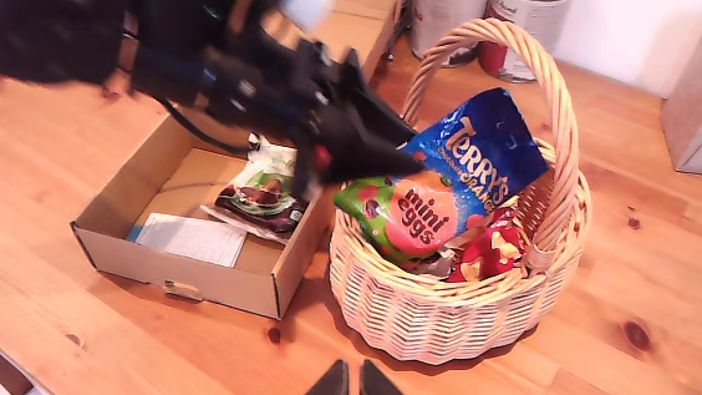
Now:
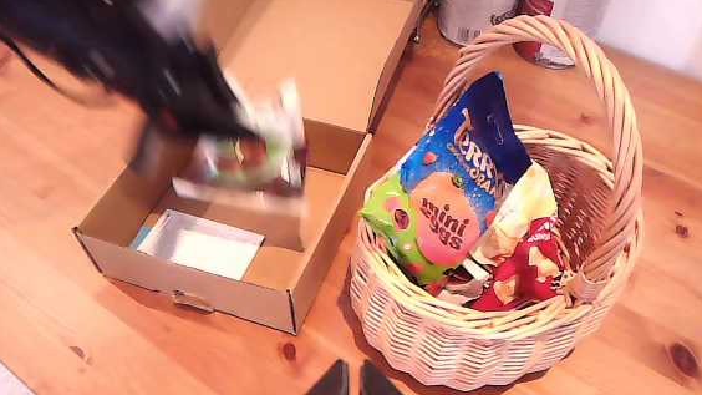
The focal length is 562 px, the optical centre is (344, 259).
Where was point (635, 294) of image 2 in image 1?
[592, 279]
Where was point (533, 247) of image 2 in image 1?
[495, 232]
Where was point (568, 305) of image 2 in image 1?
[524, 276]
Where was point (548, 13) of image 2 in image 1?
hidden
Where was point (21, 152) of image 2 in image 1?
[18, 161]
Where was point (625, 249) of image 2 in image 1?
[575, 228]
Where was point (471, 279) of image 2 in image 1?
[438, 258]
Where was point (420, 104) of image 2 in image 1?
hidden
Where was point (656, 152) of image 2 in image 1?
[609, 154]
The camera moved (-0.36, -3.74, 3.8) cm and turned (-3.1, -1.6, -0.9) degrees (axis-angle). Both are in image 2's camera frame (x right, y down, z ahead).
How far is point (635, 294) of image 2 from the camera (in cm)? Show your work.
In image 1: (592, 279)
Lens distortion: small
With the camera's turn undone = (592, 279) rotated by (3.1, 1.6, 0.9) degrees = (611, 253)
Disparity in y = 253 - 294 = -41 px
Pixels from centre = 253 - 259 = -6 px
Depth = (focal length * move down - pixels from centre * move ahead) / disparity = (562 * (-3.74) - (-6) * 3.8) / (-41) = (-2101.88 - (-22.8)) / (-41) = -2079.08 / (-41) = 50.7 cm
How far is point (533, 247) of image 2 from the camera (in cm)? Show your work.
In image 1: (495, 232)
Lens distortion: small
With the camera's turn undone = (495, 232) rotated by (3.1, 1.6, 0.9) degrees = (513, 204)
Disparity in y = 204 - 247 = -43 px
Pixels from centre = 204 - 259 = -55 px
Depth = (focal length * move down - pixels from centre * move ahead) / disparity = (562 * (-3.74) - (-55) * 3.8) / (-43) = (-2101.88 - (-209)) / (-43) = -1892.88 / (-43) = 44.0 cm
